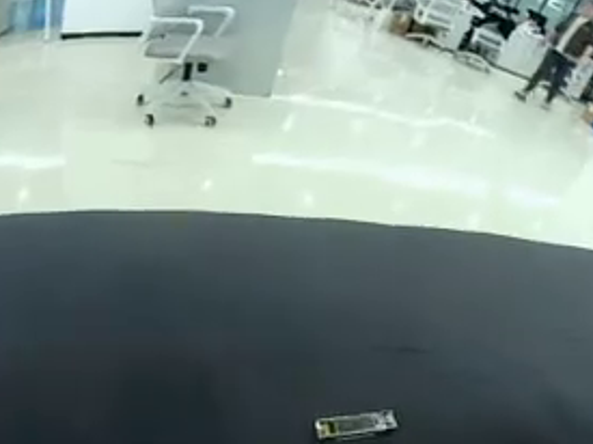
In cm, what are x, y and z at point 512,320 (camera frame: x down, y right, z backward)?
(9.8, 22.2, -42.4)

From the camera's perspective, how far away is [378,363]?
0.346 meters

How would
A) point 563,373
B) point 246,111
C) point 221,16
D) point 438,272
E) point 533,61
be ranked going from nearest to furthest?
1. point 563,373
2. point 438,272
3. point 221,16
4. point 246,111
5. point 533,61

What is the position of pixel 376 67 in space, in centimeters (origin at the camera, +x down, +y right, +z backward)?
(-147.7, 65.5, -410.9)

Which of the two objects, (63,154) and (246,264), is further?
(63,154)

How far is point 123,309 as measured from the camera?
34.4 centimetres

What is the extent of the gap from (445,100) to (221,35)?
7.176 ft

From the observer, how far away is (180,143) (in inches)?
91.06

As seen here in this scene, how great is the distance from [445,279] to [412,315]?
7.8 centimetres

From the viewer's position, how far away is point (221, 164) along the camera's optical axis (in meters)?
2.194

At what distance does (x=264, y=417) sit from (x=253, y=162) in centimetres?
203.2

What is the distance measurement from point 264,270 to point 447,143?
2.934 meters

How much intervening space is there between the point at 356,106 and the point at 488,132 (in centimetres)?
116.5

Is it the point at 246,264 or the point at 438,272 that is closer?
the point at 246,264

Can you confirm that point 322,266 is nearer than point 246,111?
Yes

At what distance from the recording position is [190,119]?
8.476 feet

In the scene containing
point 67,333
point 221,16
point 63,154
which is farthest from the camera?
point 221,16

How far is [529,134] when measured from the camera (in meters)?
3.796

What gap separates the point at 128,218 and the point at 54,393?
19.7 centimetres

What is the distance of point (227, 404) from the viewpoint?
11.54 inches

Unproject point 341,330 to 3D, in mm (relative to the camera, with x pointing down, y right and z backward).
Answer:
(90, 37, -368)

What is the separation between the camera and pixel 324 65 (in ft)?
12.544

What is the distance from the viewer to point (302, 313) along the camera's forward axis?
0.376 metres
